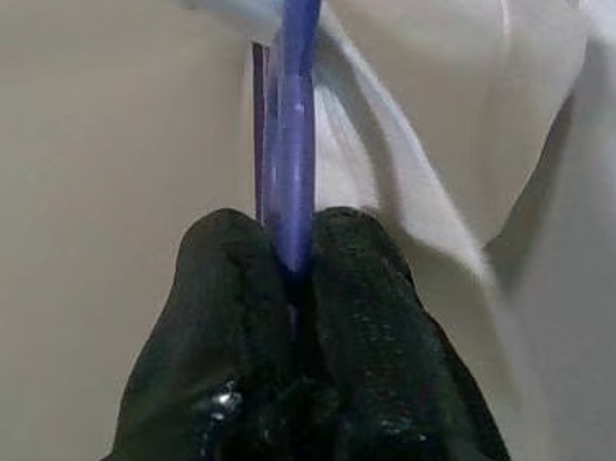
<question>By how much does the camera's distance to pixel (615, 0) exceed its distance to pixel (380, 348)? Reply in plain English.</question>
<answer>The depth gap between pixel (380, 348) and the farther pixel (615, 0) is 173 millimeters.</answer>
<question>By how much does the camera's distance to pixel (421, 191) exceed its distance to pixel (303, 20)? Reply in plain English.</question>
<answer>The depth gap between pixel (303, 20) and the farther pixel (421, 191) is 20 millimeters.</answer>
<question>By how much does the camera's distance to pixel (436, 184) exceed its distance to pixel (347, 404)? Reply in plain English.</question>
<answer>The depth gap between pixel (347, 404) and the farther pixel (436, 184) is 42 millimeters.</answer>
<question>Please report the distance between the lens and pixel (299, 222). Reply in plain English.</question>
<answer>Pixel (299, 222) lies at roughly 83 millimeters from the camera.</answer>
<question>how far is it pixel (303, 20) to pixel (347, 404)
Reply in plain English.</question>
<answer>From pixel (303, 20) to pixel (347, 404) it is 49 millimeters.</answer>
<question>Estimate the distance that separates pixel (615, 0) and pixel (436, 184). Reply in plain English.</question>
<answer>A straight line from pixel (615, 0) to pixel (436, 184) would be 176 millimeters long.</answer>
